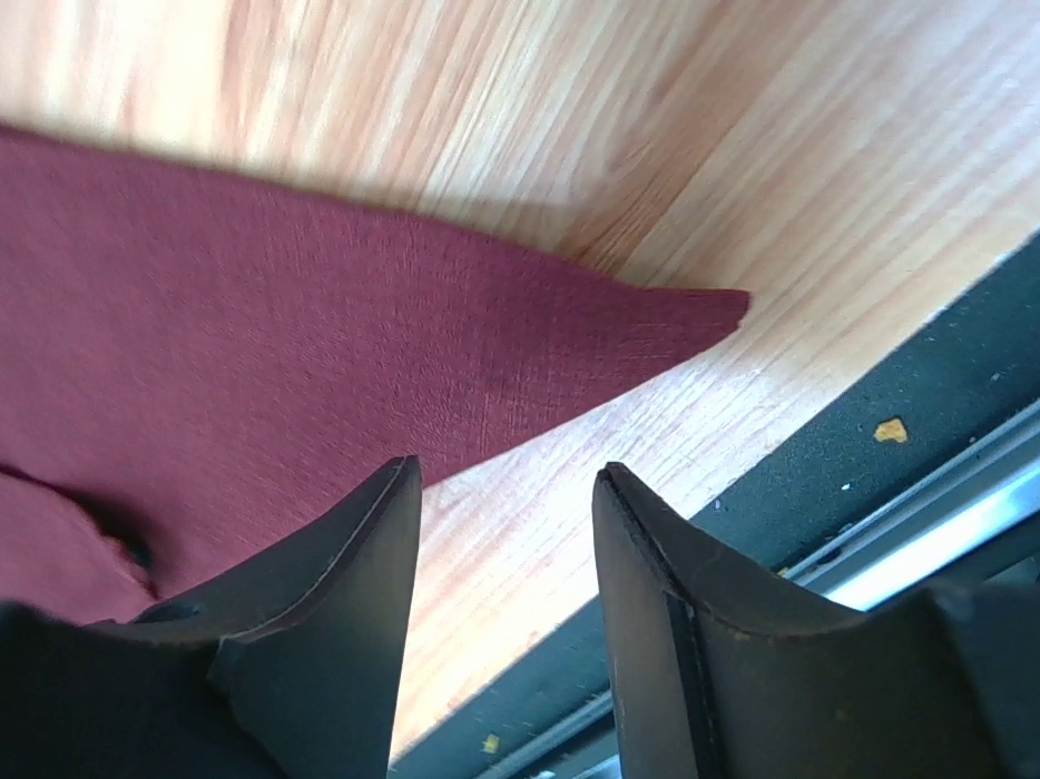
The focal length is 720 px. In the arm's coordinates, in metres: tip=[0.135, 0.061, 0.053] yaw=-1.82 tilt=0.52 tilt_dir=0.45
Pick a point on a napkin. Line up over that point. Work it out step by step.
Napkin: pixel (715, 306)
Going straight down, the gripper lands at: (561, 395)
Offset right in the image ≈ 0.035 m
Offset up in the image ≈ 0.029 m
Image right, in the arm's axes = (cos(yaw), sin(yaw)) = (cos(-1.82), sin(-1.82)) = (-0.247, -0.969)
Image up, in the arm's axes = (-sin(yaw), cos(yaw)) = (0.969, -0.247)
Move = offset right * image right + offset up * image up = 0.035 * (-0.247, -0.969) + 0.029 * (0.969, -0.247) = (0.019, -0.041) m
New position = tip + move = (0.135, 0.061) + (0.019, -0.041) = (0.154, 0.020) m
Distance to move = sqrt(0.019^2 + (-0.041)^2) = 0.045 m
Lined up already (within 0.02 m)? 0.045 >= 0.02, so no
